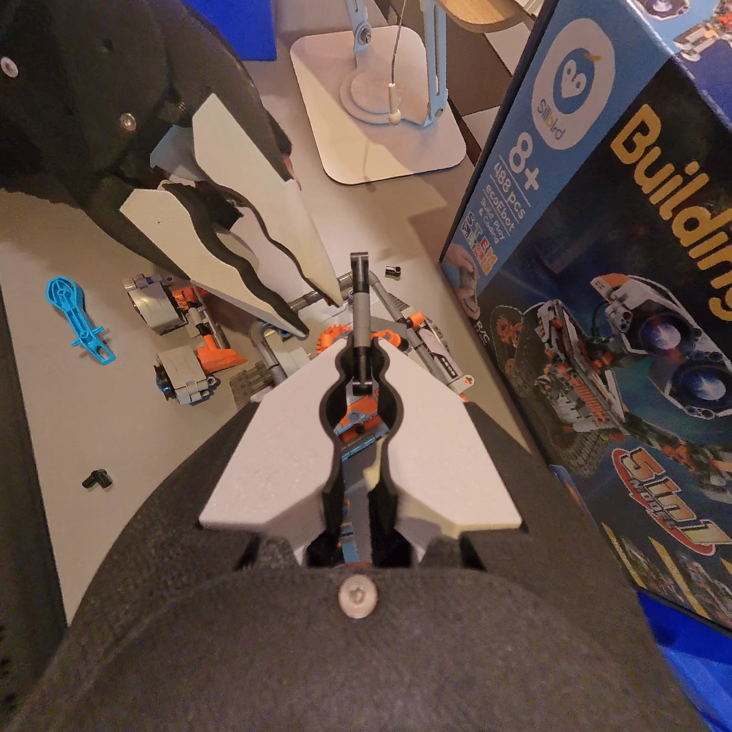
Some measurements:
The range from the camera to the point at [481, 429] is 9 cm.
The range from the camera to the point at [434, 25] is 28 cm.
The range from the camera to the point at [184, 317] is 30 cm.
The range from the camera to the point at [377, 46] is 41 cm.
The range from the camera to the point at [50, 351] is 29 cm.
The range from the camera to the point at [397, 690] is 4 cm.
From the point at [377, 46] to the point at [397, 690] it is 57 cm.
Along the camera's viewing axis, the point at [667, 349] is 15 cm out.
